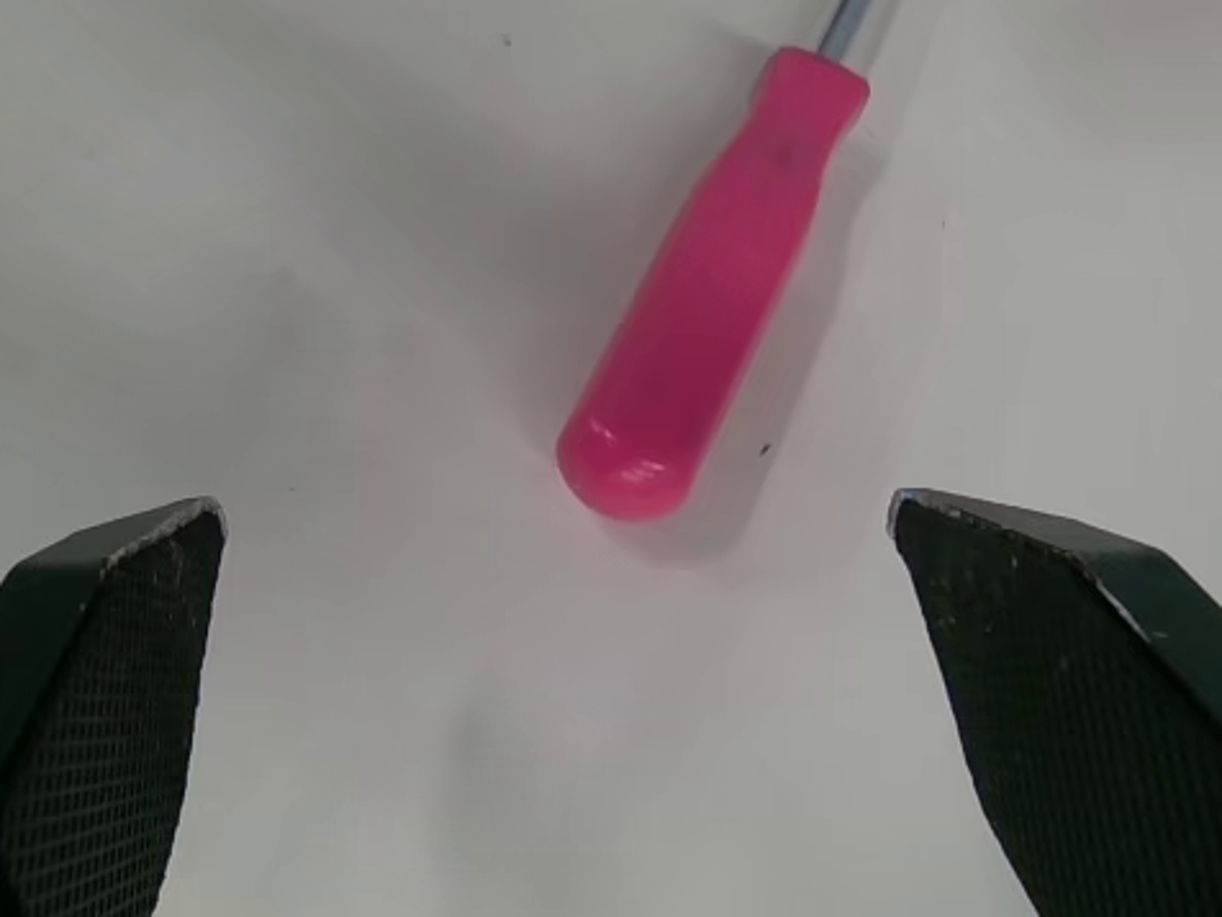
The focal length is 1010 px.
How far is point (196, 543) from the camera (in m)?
0.095
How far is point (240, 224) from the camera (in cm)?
16.7
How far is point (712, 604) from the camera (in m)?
0.152
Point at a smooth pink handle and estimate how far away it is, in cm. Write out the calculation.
Position in the image: (637, 435)
Edge pixels: (657, 254), (768, 314)
Apparent span = sqrt((768 - 657)^2 + (314 - 254)^2) = 126 px
Actual span: about 1.9 cm
Depth = focal length * actual span / apparent span = 1010 * 1.9 / 126 = 15.2 cm
